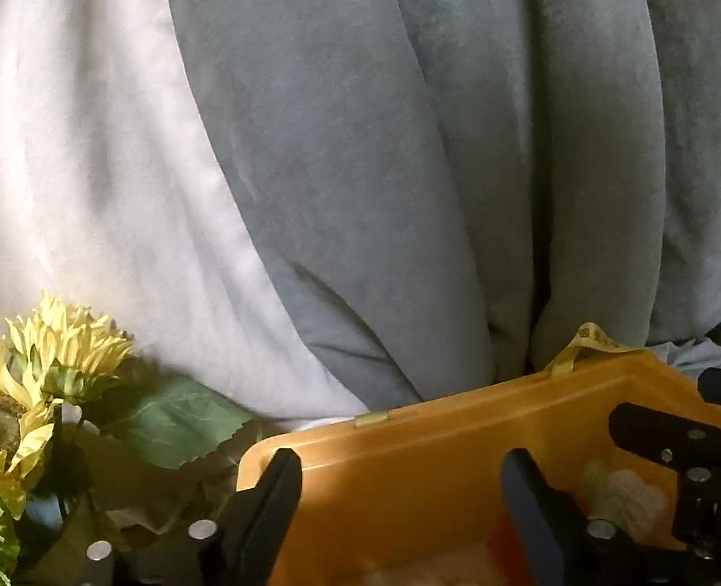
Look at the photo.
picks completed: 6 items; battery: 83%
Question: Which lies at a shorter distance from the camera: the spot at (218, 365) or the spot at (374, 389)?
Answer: spot at (218, 365)

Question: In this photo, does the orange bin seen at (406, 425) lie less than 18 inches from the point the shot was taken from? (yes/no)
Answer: Yes

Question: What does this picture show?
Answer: Black gripper fingers reach over an open plastic container, with yellow flowers to the left and draped grey and pale fabric behind.

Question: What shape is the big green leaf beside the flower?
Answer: It is broad and roughly oval, narrowing toward a point.

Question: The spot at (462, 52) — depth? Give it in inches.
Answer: 7.6

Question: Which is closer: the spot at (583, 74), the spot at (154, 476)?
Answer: spot at (583, 74)

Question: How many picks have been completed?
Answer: 6 items

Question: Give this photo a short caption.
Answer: Gripper at work beside a sunny bloom

